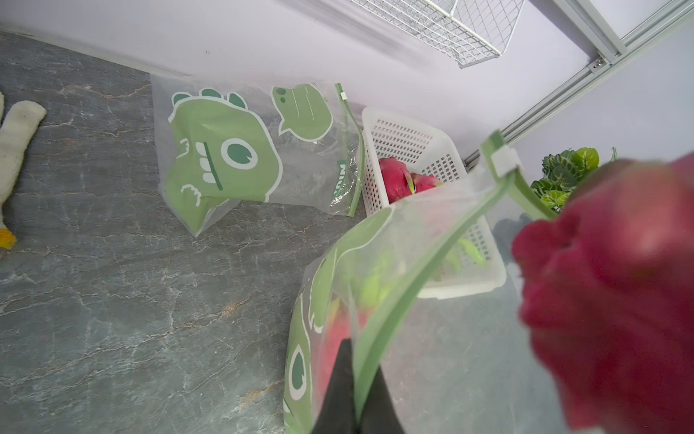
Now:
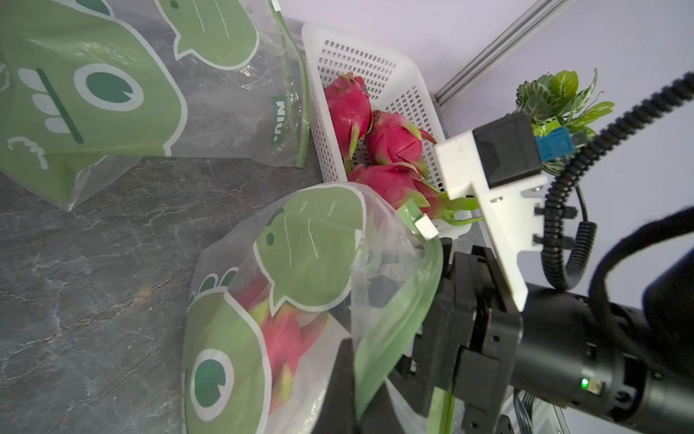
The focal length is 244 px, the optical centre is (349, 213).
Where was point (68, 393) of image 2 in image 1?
[171, 382]
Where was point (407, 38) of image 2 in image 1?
[441, 115]
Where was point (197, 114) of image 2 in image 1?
[286, 172]
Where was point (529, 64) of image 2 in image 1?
[553, 138]
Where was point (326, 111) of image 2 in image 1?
[378, 171]
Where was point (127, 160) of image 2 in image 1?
[229, 202]
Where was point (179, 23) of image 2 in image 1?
[284, 111]
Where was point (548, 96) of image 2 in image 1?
[572, 167]
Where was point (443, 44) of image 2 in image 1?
[472, 120]
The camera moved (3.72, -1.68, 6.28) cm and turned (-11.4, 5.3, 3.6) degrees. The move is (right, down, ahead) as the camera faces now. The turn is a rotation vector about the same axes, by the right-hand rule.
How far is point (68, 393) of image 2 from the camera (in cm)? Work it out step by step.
In image 1: (171, 382)
Lens distortion: small, but non-square pixels can throw off triangulation
Depth by eye ≈ 21.4 cm
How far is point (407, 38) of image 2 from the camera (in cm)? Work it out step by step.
In image 1: (441, 115)
Lens distortion: small, but non-square pixels can throw off triangulation
Depth by eye ≈ 55.4 cm
